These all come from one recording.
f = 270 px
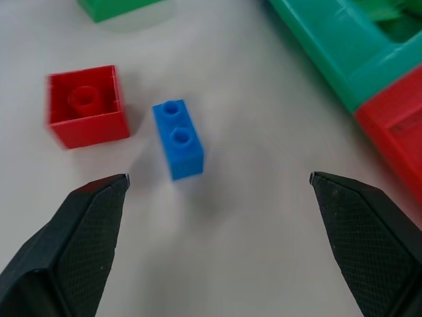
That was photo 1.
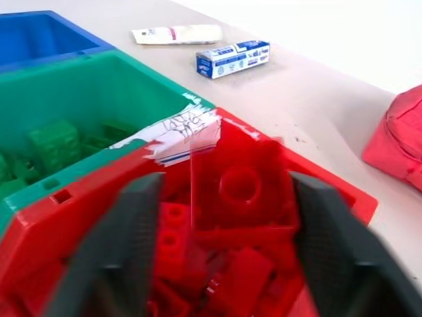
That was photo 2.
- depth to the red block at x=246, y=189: 9.8cm
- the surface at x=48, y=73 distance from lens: 20.2cm
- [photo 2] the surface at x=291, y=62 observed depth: 50.7cm
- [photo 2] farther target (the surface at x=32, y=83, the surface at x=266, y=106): the surface at x=266, y=106
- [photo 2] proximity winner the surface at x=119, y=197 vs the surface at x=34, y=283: the surface at x=119, y=197
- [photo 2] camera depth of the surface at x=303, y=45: 53.6cm
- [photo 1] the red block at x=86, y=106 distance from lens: 12.1cm
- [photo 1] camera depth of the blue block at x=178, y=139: 11.7cm
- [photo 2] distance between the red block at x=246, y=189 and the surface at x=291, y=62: 47.3cm
